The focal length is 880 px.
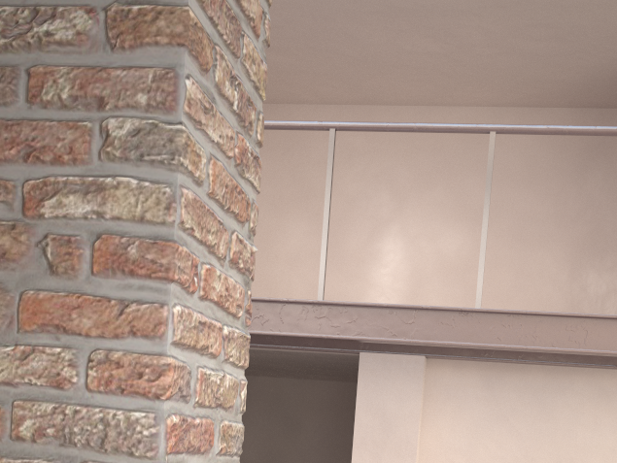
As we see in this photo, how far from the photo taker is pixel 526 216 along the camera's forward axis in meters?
7.43

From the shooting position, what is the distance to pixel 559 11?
6.14m

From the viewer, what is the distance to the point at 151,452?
1.20 metres

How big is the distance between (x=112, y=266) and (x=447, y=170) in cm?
656

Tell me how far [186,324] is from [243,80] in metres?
0.48

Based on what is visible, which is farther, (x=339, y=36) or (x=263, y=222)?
(x=263, y=222)

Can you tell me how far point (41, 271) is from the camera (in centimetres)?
130

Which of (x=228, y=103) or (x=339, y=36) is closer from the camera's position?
(x=228, y=103)

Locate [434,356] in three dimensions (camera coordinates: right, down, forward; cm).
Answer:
(78, 74, 546)

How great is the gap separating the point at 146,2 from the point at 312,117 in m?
6.68

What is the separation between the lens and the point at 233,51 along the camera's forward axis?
5.02 feet

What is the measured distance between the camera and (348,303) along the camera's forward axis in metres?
4.95

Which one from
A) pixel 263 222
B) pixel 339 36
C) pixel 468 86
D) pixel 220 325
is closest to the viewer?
pixel 220 325

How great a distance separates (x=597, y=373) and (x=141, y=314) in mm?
4549

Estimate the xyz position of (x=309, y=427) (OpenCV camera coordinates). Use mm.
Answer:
(-2, 1732, 7962)

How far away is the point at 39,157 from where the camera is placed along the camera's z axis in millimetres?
1329

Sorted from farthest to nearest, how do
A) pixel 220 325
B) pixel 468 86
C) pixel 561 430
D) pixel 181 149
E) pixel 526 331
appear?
pixel 468 86 > pixel 561 430 > pixel 526 331 > pixel 220 325 > pixel 181 149

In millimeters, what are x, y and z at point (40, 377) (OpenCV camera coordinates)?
(-378, 199, 1254)

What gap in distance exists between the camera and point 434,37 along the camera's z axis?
262 inches

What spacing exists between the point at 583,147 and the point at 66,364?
6.77 m

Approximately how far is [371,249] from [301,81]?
1.39 m

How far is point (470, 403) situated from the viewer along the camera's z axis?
539 centimetres

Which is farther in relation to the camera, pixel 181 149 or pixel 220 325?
pixel 220 325
